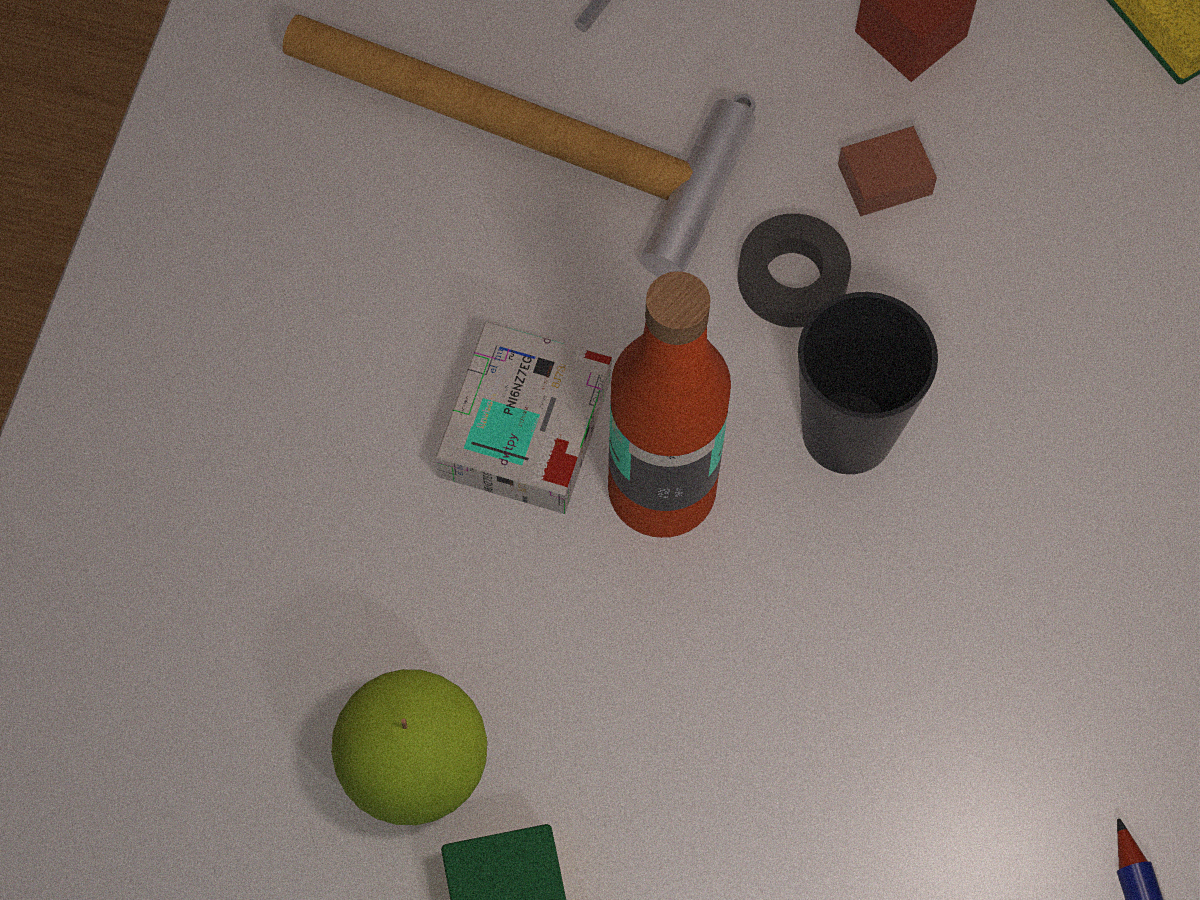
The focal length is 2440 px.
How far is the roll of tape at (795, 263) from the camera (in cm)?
141.3
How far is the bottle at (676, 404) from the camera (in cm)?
121.0
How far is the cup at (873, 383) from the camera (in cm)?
131.2
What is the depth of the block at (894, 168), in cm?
137.8
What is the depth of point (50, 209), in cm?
241.7
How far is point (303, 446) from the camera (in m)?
1.355
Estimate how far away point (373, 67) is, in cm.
142.3
